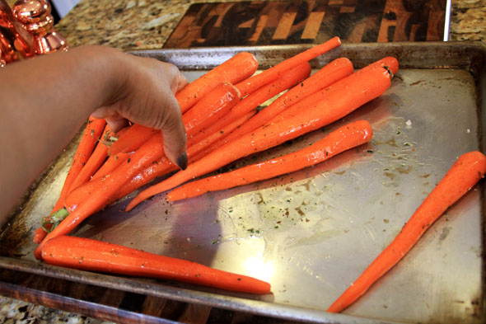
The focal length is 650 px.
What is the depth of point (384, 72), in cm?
47.7
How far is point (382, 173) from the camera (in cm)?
43.8
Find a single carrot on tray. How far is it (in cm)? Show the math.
Position in the image: (284, 127)
Opposite edges: (126, 208), (388, 75)
Size in the image = sqrt((388 - 126)^2 + (208 - 75)^2) = 294 px
Actual size: about 21.0 cm
Depth = focal length * actual size / size in the image = 650 * 21.0 / 294 = 46.4 cm
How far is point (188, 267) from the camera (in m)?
0.393
